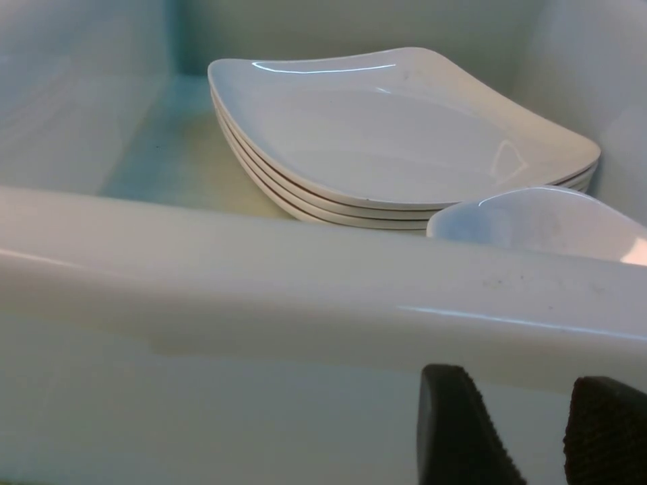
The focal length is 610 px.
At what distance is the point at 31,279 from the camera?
12.8 centimetres

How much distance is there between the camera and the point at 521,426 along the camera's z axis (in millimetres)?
162

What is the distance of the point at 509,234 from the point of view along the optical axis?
0.993 ft

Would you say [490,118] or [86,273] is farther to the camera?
[490,118]

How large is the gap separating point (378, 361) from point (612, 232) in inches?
7.47

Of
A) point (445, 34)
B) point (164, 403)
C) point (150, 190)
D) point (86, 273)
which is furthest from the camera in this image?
point (445, 34)

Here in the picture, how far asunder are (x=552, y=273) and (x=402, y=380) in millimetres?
45

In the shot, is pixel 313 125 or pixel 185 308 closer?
pixel 185 308

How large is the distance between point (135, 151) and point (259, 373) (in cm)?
33.7

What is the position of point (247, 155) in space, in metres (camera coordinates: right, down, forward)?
(-0.046, -0.053, 0.368)

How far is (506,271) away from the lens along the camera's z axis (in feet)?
0.48

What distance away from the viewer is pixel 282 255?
0.14m

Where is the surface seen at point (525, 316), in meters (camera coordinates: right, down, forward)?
(0.046, 0.017, 0.140)

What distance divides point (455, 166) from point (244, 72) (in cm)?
17.8

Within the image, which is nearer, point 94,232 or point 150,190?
point 94,232

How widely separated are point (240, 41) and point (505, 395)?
48.2cm

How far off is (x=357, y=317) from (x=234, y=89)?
33.2cm

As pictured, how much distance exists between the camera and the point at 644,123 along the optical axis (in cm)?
35.9

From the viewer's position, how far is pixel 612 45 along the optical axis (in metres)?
0.41

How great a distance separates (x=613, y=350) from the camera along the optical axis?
0.457 ft

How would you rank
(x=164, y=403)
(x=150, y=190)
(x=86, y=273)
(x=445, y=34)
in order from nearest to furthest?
1. (x=86, y=273)
2. (x=164, y=403)
3. (x=150, y=190)
4. (x=445, y=34)

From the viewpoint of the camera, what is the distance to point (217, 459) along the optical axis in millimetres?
191

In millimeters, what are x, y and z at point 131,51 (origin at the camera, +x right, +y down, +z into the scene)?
(-144, -143, 454)
